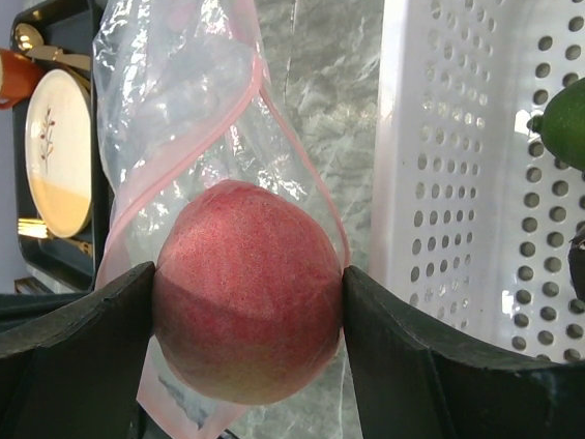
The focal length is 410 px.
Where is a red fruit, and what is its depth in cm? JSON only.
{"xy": [247, 314], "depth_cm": 11.6}
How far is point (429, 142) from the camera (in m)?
0.16
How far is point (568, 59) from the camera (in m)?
0.18
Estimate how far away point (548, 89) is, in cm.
18.5
